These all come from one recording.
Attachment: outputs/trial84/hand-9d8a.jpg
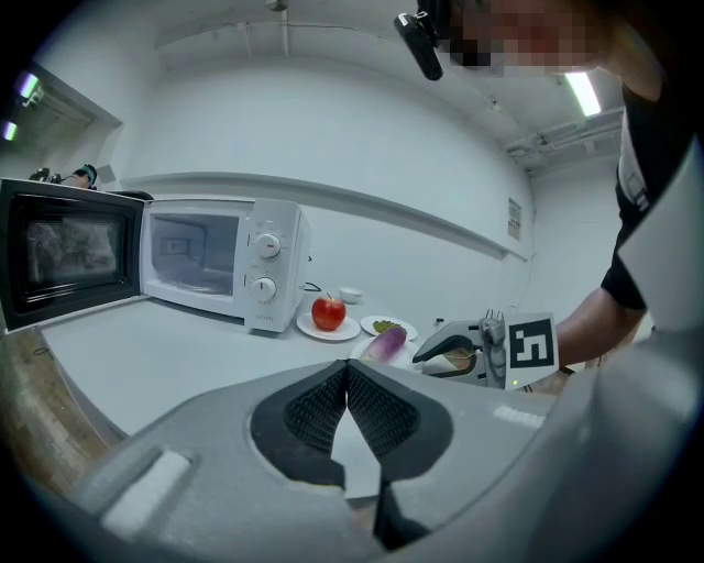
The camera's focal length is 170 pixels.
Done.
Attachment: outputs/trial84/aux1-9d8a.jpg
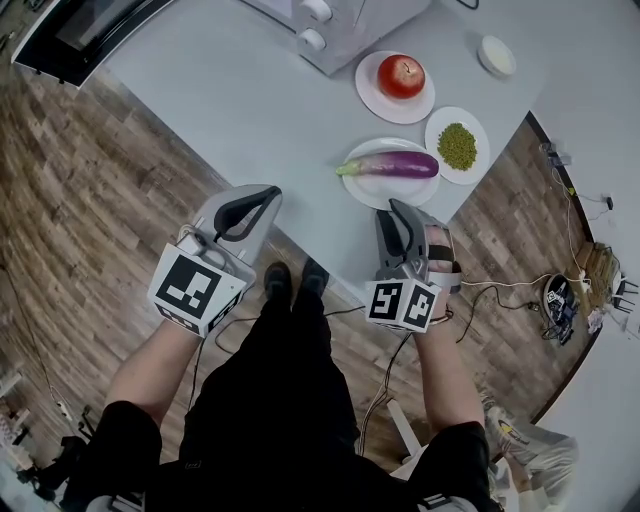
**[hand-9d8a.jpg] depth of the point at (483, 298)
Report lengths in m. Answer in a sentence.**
The camera depth at the point at (483, 298) is 1.931 meters.

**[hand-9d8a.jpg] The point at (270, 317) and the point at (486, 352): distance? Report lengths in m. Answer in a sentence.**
The 3D distance between the point at (270, 317) and the point at (486, 352) comes to 0.356 meters.

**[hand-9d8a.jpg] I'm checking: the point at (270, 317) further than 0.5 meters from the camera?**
No.

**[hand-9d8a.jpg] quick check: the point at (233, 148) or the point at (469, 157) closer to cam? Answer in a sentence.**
Comparing how far the point at (233, 148) and the point at (469, 157) are from the camera, the nearer is the point at (233, 148).

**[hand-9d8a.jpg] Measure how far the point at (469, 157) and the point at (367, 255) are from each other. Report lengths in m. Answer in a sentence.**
The distance separating the point at (469, 157) and the point at (367, 255) is roughly 1.731 meters.

